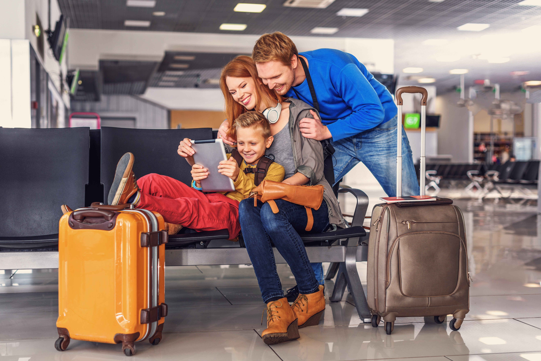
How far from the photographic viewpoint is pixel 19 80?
5.23 m

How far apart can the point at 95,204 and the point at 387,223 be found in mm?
1102

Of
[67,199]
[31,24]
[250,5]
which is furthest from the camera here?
[250,5]

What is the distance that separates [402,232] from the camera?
71.8 inches

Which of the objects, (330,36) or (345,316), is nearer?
(345,316)

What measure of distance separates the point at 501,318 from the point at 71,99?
59.2ft

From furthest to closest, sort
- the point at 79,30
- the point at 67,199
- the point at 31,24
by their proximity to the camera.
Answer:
the point at 79,30, the point at 31,24, the point at 67,199

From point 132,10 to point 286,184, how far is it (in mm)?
8187

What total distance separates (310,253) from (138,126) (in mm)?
17271

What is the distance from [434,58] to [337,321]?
12709mm

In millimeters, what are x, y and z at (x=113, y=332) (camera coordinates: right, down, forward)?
(-535, 521, 1619)

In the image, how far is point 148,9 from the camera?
8.91 meters

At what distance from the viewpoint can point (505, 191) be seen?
13.3 m

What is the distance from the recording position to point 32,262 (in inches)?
74.9

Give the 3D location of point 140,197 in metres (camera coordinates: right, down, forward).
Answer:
(-0.49, 0.06, 1.80)

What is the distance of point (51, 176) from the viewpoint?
2.35 metres

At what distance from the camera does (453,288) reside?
1.87 metres

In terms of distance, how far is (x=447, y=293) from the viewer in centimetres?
186

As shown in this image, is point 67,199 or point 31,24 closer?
point 67,199

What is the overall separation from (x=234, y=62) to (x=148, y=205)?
29.2 inches

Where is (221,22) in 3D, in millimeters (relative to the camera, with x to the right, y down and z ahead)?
(-1018, -3289, 9859)

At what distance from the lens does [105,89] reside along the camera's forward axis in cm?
1703

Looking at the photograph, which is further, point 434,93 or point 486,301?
point 434,93
